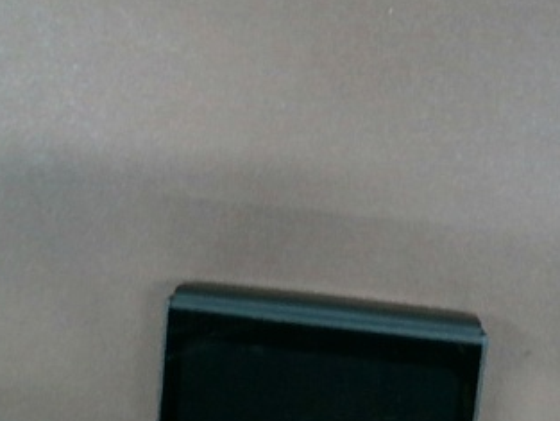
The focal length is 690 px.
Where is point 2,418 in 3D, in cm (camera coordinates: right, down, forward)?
(-7.1, 5.4, 18.2)

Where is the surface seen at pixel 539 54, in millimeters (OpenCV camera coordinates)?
(61, -37, 159)

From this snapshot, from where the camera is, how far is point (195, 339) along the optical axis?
0.516ft

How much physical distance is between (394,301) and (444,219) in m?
0.02

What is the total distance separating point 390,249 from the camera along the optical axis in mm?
166

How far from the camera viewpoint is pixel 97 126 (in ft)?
0.58

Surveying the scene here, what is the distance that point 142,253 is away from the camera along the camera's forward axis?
175mm

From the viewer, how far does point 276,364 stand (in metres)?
0.15

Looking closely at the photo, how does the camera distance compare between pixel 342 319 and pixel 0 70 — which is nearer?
pixel 342 319

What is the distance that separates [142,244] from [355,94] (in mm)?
64

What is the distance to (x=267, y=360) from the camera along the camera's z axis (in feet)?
0.51

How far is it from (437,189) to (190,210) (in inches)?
2.38

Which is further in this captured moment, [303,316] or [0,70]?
[0,70]

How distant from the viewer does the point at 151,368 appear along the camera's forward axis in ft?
0.58

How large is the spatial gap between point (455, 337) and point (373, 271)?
2.6cm

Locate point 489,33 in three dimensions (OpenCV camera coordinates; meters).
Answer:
(0.049, -0.042, 0.161)

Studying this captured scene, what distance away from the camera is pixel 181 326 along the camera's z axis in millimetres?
157

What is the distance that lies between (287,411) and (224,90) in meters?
0.08

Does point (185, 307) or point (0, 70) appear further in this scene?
point (0, 70)

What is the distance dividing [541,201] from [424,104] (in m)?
0.04

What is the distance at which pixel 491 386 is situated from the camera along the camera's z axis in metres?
0.16
